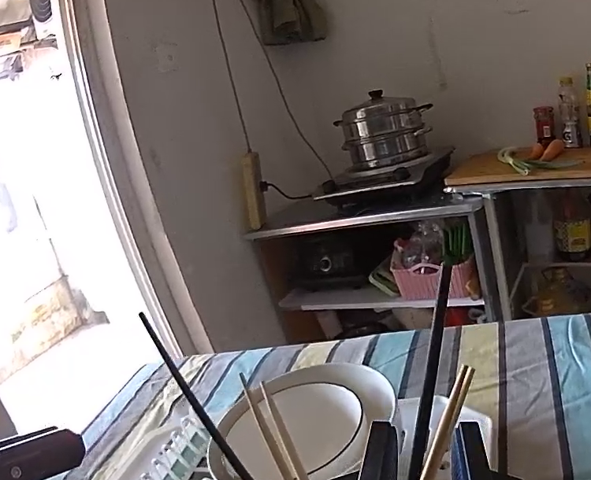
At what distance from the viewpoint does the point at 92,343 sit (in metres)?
3.31

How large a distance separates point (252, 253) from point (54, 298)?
9.211 ft

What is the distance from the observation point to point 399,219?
1193 mm

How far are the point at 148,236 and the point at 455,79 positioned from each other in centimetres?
105.3

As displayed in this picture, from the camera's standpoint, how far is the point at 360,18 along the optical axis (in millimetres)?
1571

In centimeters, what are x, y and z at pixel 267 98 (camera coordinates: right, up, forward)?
(-11.2, 48.2, 162.0)

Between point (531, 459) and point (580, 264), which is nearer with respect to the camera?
point (531, 459)

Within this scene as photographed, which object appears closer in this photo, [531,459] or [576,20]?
[531,459]

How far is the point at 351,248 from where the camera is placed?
1493 mm

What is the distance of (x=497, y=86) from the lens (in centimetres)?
139.4

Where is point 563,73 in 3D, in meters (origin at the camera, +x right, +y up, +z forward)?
(0.771, 0.541, 1.255)

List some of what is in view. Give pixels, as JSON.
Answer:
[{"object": "wooden chopstick", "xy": [446, 418]}]

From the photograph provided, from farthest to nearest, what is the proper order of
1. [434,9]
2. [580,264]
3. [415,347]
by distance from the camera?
[434,9], [580,264], [415,347]

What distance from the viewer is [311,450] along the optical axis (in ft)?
1.17

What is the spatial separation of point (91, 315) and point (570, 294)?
11.477ft

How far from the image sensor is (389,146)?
133.9 centimetres

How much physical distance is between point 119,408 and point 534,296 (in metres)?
1.18

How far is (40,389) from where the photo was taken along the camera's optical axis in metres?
2.87
